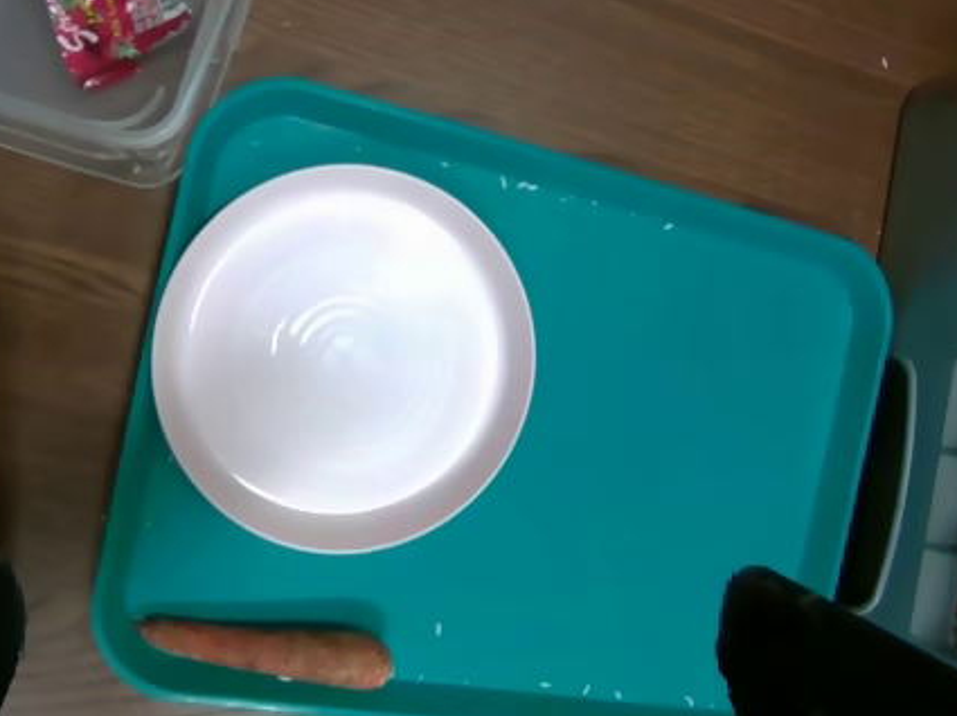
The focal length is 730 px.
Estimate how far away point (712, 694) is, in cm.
43.4
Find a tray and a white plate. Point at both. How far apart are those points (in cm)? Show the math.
Tray: pixel (678, 476), depth ≈ 42.1 cm
White plate: pixel (343, 352), depth ≈ 36.6 cm
Difference across the image ≈ 20.5 cm
Depth difference = 42.1 - 36.6 = 5.5 cm
Total distance = √(difference across the image² + depth difference²) = √(20.5² + 5.5²) = 21.2 cm
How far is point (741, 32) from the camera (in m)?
0.418
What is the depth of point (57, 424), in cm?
34.3
